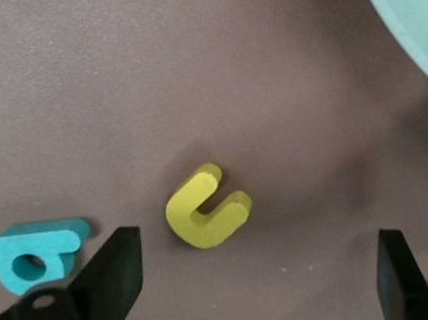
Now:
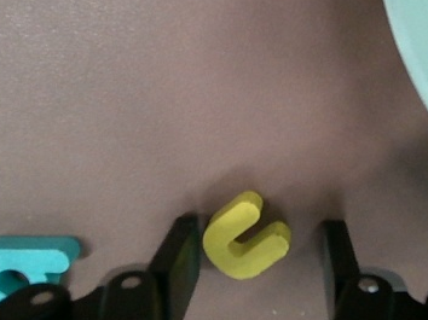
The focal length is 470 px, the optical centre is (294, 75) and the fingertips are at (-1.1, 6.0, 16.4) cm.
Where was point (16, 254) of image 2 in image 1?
[29, 238]
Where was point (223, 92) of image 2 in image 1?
[213, 72]
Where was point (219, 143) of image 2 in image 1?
[213, 118]
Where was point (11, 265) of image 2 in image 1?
[25, 249]
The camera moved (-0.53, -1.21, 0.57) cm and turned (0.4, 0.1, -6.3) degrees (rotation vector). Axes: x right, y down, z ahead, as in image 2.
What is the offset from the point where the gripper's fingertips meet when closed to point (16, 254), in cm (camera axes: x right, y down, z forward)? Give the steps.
In image 1: (29, 238)
Lens distortion: small
Corrected for the turn = (29, 238) rotated by (-0.4, -0.1, 6.3) degrees = (11, 212)
Disparity in y = 212 − 254 = -42 px
Pixels from centre = 212 − 75 = 137 px
Depth = (focal length × move down − pixels from centre × move ahead) / disparity = (470 × (-1.21) − 137 × 0.57) / (-42) = (-568.7 − 78.09) / (-42) = -646.79 / (-42) = 15.4 cm
Right of the camera = (x − centre x) × depth / focal length = (16 − 294) × 15.4 / 470 = -9.1 cm
Down from the camera = (y − centre y) × depth / focal length = (254 − 75) × 15.4 / 470 = 5.9 cm
Offset = (right, down, depth) − fingertips = (-9.1, 5.9, 15.4) − (-1.1, 6.0, 16.4) = (-8.0, -0.1, -1.0) cm
Would the fingertips close on that exact spot? no
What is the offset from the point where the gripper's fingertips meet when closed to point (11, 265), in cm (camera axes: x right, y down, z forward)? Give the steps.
In image 1: (25, 249)
Lens distortion: small
Corrected for the turn = (25, 249) rotated by (-0.4, -0.1, 6.3) degrees = (6, 222)
Disparity in y = 222 − 265 = -43 px
Pixels from centre = 222 − 75 = 147 px
Depth = (focal length × move down − pixels from centre × move ahead) / disparity = (470 × (-1.21) − 147 × 0.57) / (-43) = (-568.7 − 83.79) / (-43) = -652.49 / (-43) = 15.2 cm
Right of the camera ≈ -9.3 cm
Down from the camera ≈ 6.2 cm
Offset = (right, down, depth) − fingertips = (-9.3, 6.2, 15.2) − (-1.1, 6.0, 16.4) = (-8.2, 0.2, -1.2) cm
Would the fingertips close on that exact spot? no
